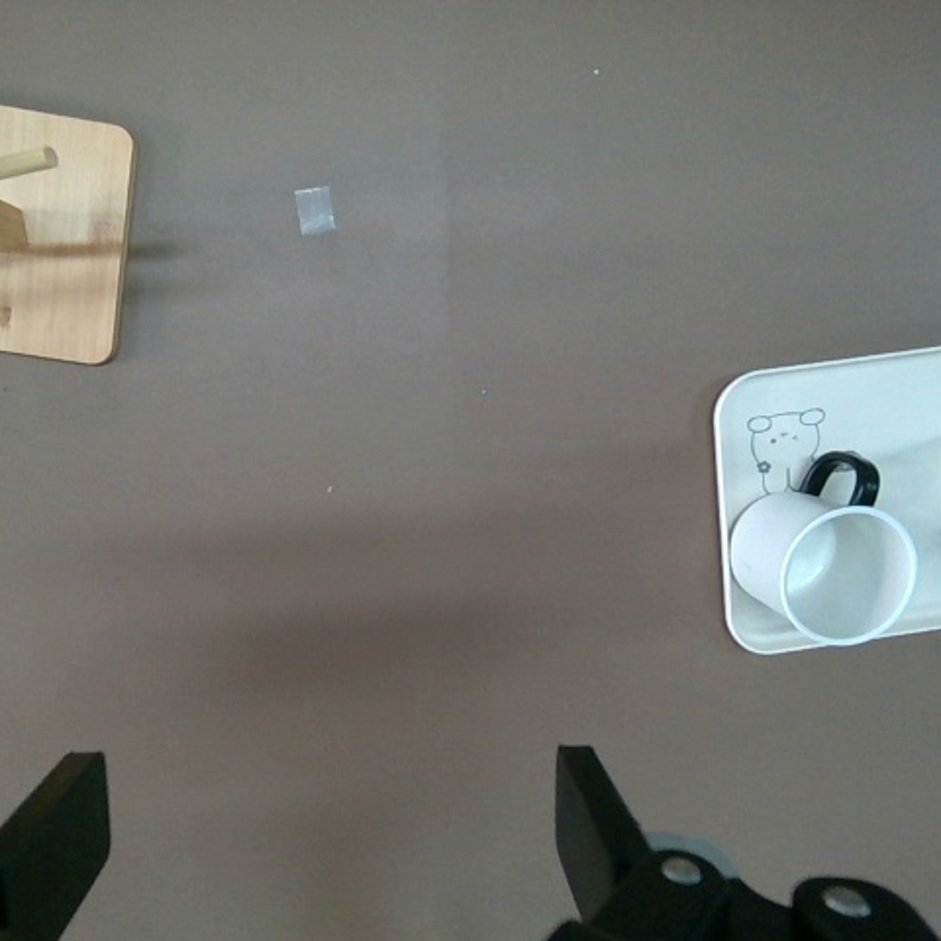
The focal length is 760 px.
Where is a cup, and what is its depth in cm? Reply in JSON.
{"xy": [834, 567], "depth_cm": 57.8}
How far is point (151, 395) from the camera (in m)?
0.536
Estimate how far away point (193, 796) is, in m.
0.581
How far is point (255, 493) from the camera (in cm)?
55.0
